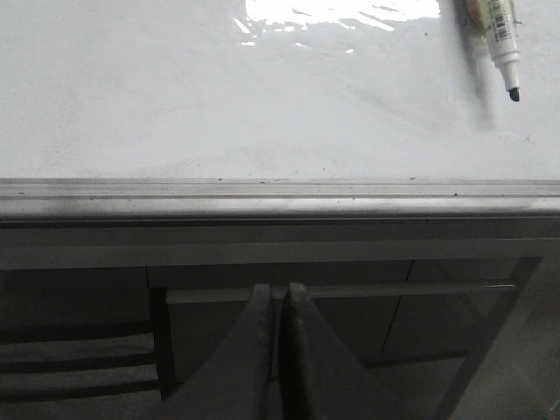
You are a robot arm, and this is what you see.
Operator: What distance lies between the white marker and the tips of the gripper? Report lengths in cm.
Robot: 22.8 centimeters.
